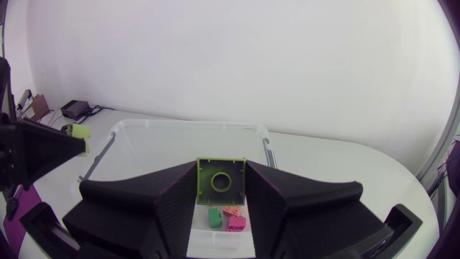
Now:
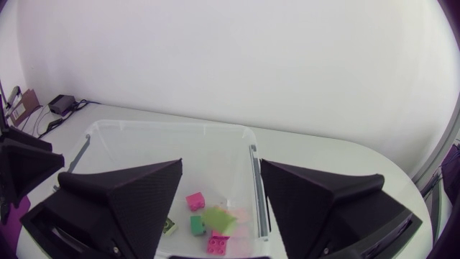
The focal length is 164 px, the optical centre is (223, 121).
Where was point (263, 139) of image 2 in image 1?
[272, 142]
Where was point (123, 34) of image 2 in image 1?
[140, 44]
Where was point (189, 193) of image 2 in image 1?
hidden
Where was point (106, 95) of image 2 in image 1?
[121, 101]
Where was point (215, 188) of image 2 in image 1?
hidden
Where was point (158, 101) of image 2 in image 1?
[173, 107]
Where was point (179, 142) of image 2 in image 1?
[201, 139]
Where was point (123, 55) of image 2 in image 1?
[139, 63]
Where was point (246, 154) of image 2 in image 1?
[260, 147]
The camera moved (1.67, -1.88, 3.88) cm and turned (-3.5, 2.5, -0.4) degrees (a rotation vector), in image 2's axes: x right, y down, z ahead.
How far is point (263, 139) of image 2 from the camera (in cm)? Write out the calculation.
Match in image 1: (272, 142)
Lens distortion: small
Without the rotation = (272, 142) rotated by (3.5, -2.5, 0.4) degrees = (264, 132)
Disparity in y = 132 − 139 = -7 px, too small to triangulate
Depth by eye ≈ 47.0 cm
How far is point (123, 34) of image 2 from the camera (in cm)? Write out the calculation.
Match in image 1: (140, 44)
Lens distortion: too large to triangulate
Depth by eye ≈ 41.4 cm
